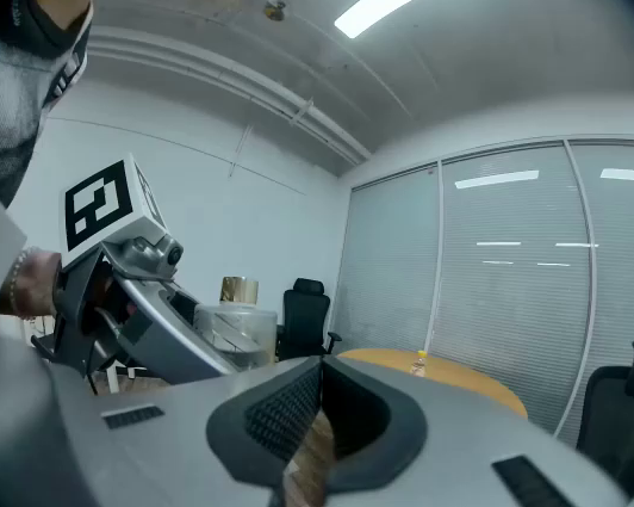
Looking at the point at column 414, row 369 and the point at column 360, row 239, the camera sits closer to the point at column 414, row 369.
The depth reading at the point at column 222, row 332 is 10 cm.
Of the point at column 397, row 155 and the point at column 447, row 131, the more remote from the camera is the point at column 397, row 155.
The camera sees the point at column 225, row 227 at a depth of 162 cm.
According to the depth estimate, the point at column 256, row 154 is 181 cm from the camera.
